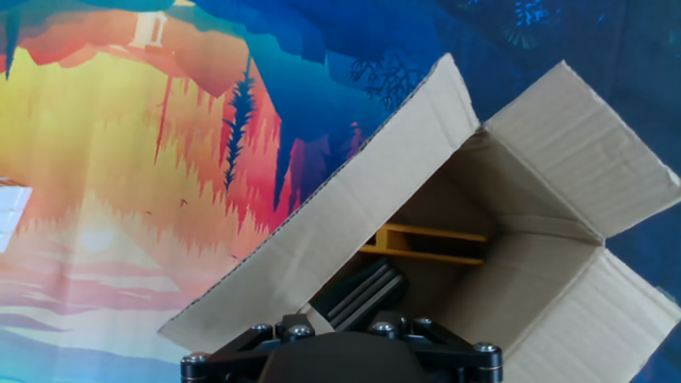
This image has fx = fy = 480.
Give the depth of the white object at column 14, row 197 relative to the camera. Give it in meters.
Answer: I'd estimate 0.353 metres.
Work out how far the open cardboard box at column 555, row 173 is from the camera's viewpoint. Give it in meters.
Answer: About 0.287 metres from the camera.
